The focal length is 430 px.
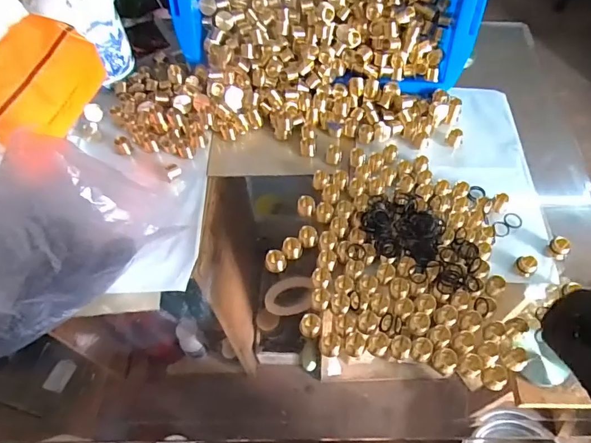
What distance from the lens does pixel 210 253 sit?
0.49 m

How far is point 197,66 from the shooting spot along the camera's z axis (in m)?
0.56

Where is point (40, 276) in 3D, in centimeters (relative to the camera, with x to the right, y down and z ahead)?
(-19.6, 4.3, 34.5)

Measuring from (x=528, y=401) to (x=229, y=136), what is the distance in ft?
1.86

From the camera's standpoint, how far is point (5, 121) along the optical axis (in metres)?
0.39

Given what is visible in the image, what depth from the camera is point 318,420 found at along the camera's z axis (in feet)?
2.73

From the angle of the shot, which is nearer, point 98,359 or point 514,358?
point 514,358

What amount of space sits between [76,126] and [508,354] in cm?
53.2

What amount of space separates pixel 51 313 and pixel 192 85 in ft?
1.01

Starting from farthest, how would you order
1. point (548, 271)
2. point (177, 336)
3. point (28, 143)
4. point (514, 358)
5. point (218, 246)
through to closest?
1. point (177, 336)
2. point (218, 246)
3. point (548, 271)
4. point (514, 358)
5. point (28, 143)

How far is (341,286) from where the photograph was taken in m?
0.43

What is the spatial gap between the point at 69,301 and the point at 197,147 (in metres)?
0.23

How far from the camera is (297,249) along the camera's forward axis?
0.44 m

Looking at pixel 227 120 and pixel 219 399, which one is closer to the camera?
pixel 227 120

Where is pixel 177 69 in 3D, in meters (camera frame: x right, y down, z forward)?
(-0.149, -0.194, 0.569)

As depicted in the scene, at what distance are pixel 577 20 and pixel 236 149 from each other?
1.52 m

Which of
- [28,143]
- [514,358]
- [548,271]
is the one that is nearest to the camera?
[28,143]

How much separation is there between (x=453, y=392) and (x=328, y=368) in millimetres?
241

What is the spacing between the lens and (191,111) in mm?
547

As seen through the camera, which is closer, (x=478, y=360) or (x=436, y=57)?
(x=478, y=360)

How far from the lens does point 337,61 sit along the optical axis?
55.1 centimetres

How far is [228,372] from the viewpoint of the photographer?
0.82 m

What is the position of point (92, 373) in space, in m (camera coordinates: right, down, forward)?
(-0.389, 0.294, 0.846)
